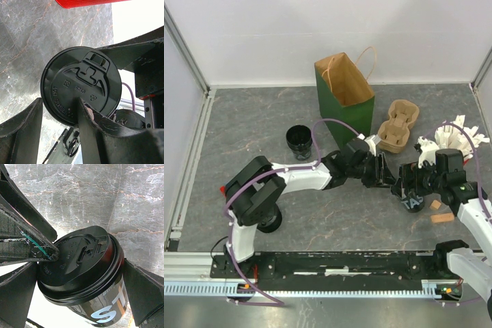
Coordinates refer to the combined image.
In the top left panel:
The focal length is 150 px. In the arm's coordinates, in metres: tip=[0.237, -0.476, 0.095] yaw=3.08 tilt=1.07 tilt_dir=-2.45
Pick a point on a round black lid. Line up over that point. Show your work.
Round black lid: pixel (82, 86)
Where the gripper would land: (59, 101)
Gap right in the image ≈ 0.022 m
Gap up in the image ≈ 0.012 m
Image right, in the arm's axes = (cos(yaw), sin(yaw)) = (cos(3.08), sin(3.08)) = (-0.998, 0.062)
Image up, in the arm's axes = (-sin(yaw), cos(yaw)) = (-0.062, -0.998)
Move = gap right × image right + gap up × image up = 0.022 × (-0.998, 0.062) + 0.012 × (-0.062, -0.998) = (-0.023, -0.011) m
Target = tip + move = (0.237, -0.476) + (-0.023, -0.011) = (0.214, -0.487) m
Distance to move = √((-0.023)² + (-0.011)²) = 0.025 m
Lined up before the move (within 0.02 m)? 0.025 ≥ 0.02, so no
